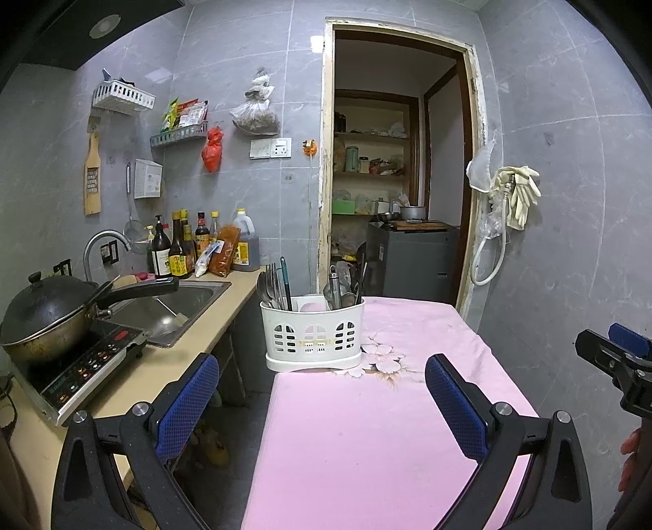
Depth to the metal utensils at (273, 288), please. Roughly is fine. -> 439 millimetres
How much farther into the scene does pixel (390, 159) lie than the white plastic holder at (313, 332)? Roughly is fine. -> 1688 millimetres
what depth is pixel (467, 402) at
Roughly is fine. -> 70 millimetres
